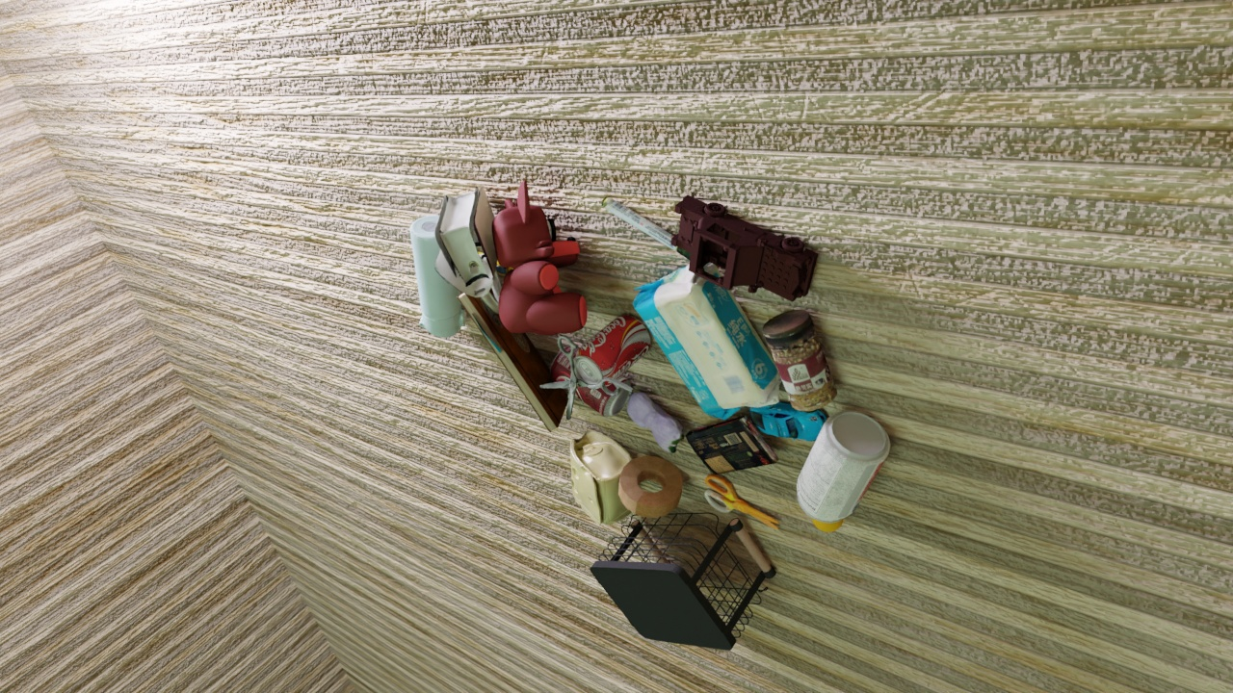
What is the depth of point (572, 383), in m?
1.255
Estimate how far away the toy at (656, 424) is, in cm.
126.9
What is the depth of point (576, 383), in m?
1.152
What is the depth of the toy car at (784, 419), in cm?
109.8
